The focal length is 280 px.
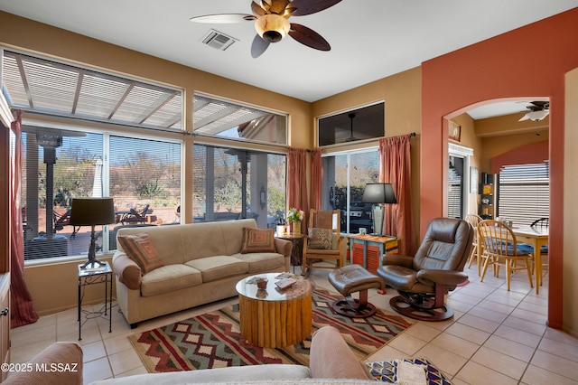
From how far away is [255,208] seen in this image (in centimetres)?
519

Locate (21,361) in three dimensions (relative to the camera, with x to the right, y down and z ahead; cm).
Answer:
(-220, 139, 227)

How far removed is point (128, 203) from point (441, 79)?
465 cm

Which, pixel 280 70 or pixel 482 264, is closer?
pixel 280 70

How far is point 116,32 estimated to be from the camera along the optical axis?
329cm

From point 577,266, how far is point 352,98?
3.82 m

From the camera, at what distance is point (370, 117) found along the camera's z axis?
4934mm

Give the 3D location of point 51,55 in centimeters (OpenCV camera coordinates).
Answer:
(-272, -157, 317)

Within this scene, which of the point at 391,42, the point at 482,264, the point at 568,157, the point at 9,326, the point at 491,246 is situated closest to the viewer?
the point at 9,326

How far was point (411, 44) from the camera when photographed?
11.6 feet

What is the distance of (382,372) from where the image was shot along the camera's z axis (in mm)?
2025

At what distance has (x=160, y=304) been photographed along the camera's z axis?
2957mm

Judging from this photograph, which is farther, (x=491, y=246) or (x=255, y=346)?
(x=491, y=246)

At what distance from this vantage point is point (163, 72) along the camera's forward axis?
156 inches

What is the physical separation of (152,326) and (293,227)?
276 centimetres

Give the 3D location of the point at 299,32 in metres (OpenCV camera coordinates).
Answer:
(0.10, -1.46, 2.52)

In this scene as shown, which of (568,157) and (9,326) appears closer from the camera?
(9,326)

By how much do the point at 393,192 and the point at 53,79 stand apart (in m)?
4.60

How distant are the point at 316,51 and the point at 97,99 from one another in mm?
2928

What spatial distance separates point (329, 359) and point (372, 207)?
3.88 m

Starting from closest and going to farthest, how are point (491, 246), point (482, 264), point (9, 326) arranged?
point (9, 326) → point (491, 246) → point (482, 264)

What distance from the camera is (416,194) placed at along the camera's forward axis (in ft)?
13.9

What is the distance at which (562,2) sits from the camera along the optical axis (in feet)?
8.84
